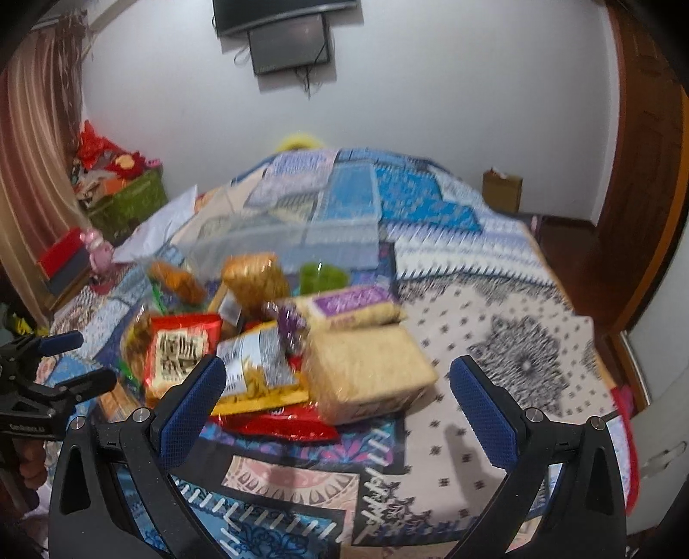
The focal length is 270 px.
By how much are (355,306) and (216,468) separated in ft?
0.552

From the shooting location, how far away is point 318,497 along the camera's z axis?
0.402 feet

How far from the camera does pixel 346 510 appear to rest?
11.5 centimetres

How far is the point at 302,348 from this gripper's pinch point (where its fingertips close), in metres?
0.061

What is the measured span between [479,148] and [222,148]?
1.494m

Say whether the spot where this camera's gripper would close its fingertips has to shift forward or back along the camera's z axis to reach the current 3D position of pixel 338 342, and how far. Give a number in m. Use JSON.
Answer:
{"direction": "forward", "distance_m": 0.037}

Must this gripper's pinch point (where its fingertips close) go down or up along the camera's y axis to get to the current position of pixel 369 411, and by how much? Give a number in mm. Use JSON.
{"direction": "down", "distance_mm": 41}

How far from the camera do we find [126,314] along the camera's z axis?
1.104ft

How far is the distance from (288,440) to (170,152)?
1.872 metres

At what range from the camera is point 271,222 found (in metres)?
0.432

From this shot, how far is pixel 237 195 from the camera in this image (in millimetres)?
547

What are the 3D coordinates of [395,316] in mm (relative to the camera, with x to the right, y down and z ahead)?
(53, 28, 237)

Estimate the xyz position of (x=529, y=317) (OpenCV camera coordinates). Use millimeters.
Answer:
(177, 29, 198)

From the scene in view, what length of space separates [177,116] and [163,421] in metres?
1.817

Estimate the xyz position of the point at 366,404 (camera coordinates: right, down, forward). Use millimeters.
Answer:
(17, 68, 141)

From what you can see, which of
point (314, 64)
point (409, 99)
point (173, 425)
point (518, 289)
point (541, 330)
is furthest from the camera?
point (409, 99)

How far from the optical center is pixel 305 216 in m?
0.423

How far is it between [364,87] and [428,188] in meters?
0.989

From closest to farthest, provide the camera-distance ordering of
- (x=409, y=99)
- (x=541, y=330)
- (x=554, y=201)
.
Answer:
(x=541, y=330) < (x=409, y=99) < (x=554, y=201)

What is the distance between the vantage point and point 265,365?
0.166 m

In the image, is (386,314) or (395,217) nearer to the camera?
(386,314)

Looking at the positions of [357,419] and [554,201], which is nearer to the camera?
[357,419]

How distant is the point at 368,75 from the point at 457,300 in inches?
52.11

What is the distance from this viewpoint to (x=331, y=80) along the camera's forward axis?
1.062m

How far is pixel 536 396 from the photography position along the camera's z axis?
148 millimetres

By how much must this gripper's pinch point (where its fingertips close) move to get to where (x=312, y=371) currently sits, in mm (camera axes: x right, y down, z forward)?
(-16, 17, 31)

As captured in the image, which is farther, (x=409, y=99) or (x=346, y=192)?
(x=409, y=99)
